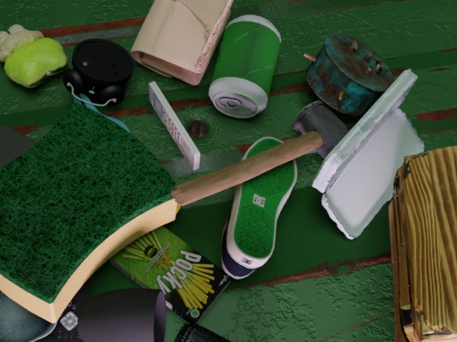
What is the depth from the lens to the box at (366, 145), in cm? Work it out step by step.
Edges: (417, 77), (321, 193)
Physical size across the view ≈ 21.3 cm
Apparent size = √((417 - 321)² + (193 - 77)²) = 151 px
Focal length ≈ 770 px
Depth = focal length × physical size / apparent size = 770 × 21.3 / 151 = 108.6 cm
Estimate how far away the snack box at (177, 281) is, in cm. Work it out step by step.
Edges: (132, 242), (213, 303)
Physical size across the view ≈ 13.8 cm
Apparent size = √((213 - 132)² + (303 - 242)²) = 101 px
Depth = focal length × physical size / apparent size = 770 × 13.8 / 101 = 105.2 cm
